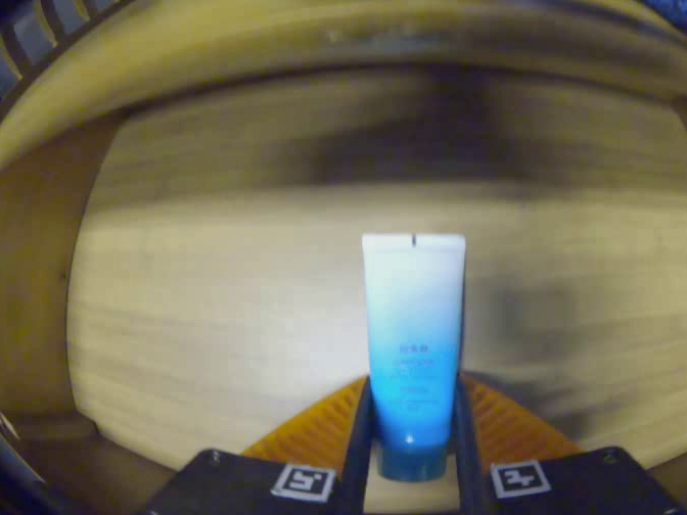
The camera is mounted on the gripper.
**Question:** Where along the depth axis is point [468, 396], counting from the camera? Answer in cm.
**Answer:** 11.6 cm

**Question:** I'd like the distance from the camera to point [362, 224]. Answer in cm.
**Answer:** 17.1 cm

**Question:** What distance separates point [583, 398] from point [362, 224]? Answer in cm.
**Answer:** 15.8 cm

